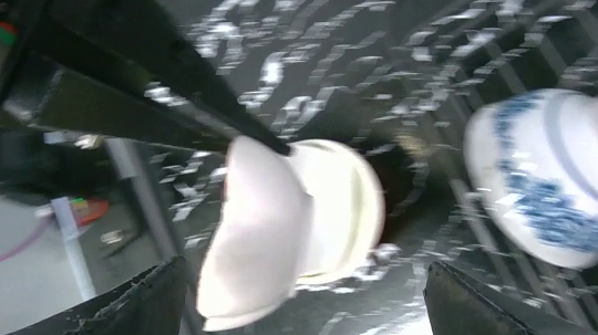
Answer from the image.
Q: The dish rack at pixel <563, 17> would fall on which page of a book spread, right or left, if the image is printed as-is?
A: right
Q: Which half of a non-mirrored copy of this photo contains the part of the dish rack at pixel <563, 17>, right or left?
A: right
